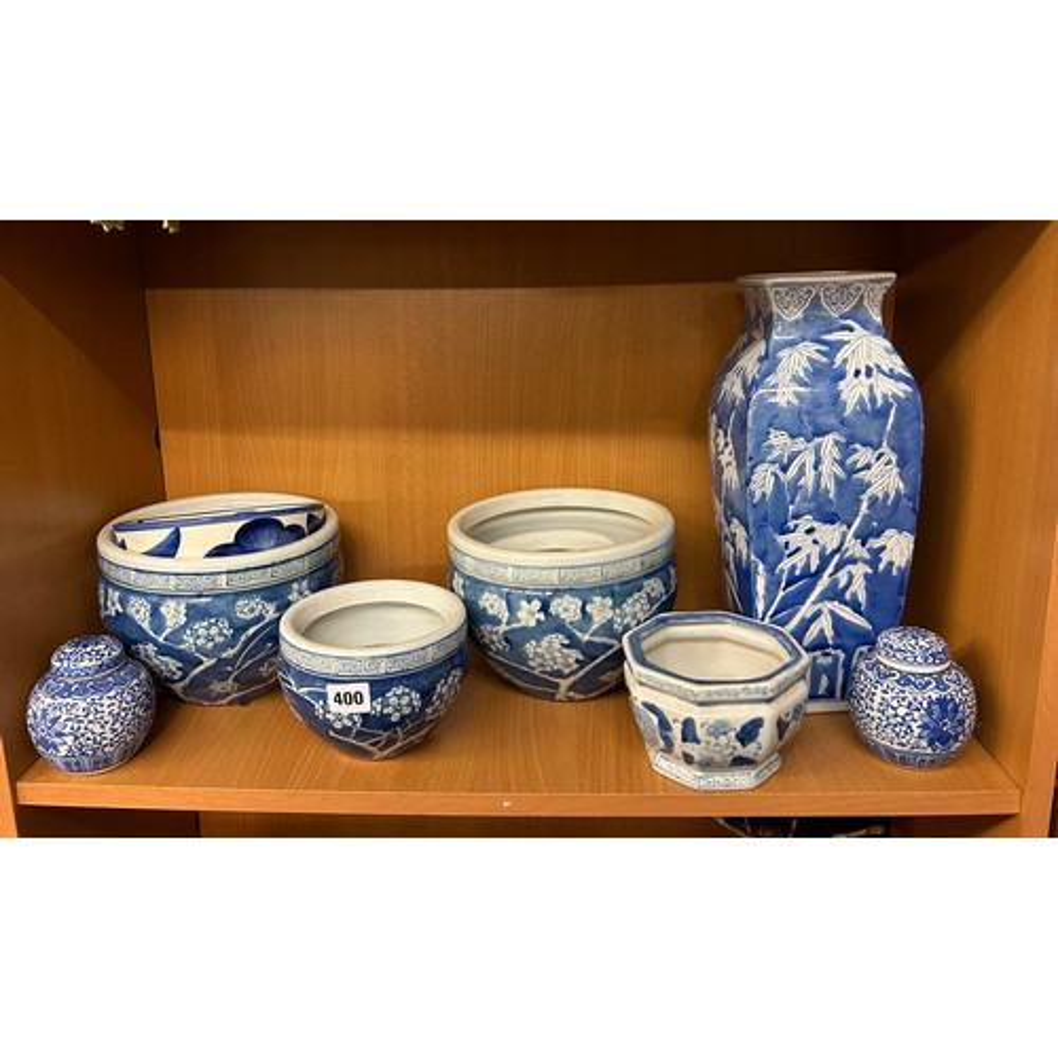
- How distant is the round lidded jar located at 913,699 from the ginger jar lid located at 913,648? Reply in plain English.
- ~0.04 m
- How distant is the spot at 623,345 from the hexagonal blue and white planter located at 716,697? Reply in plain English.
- ~0.41 m
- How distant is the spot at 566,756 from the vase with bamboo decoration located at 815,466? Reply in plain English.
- ~0.30 m
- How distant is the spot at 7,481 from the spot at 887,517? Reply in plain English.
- ~0.69 m
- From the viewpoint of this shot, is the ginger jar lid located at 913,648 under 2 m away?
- yep
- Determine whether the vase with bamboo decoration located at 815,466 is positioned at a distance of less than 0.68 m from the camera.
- nope
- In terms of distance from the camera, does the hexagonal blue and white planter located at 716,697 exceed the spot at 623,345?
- nope
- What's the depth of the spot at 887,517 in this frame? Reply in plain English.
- The depth is 1.32 m.
